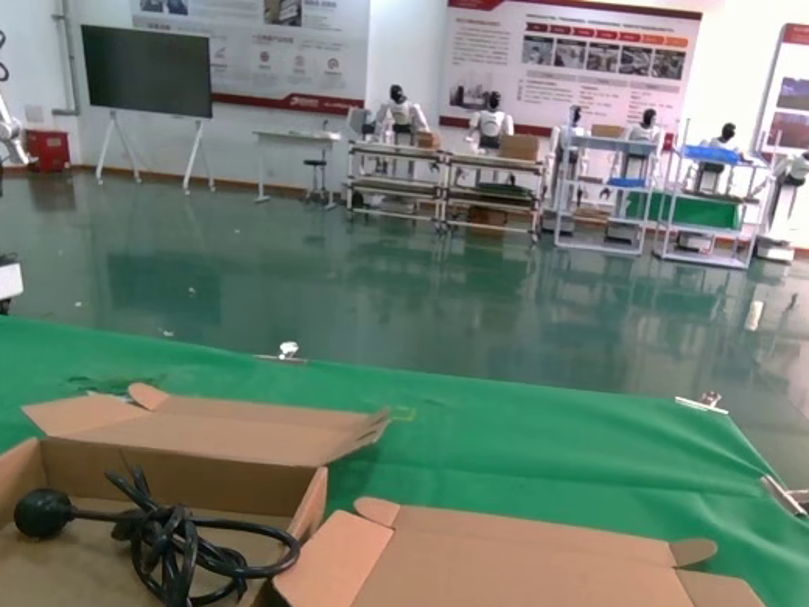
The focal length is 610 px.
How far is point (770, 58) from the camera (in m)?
6.114
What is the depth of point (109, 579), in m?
0.426
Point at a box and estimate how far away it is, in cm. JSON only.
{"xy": [63, 599], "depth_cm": 40.2}
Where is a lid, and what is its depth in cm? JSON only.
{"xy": [221, 428], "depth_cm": 63.5}
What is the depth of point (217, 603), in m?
0.414
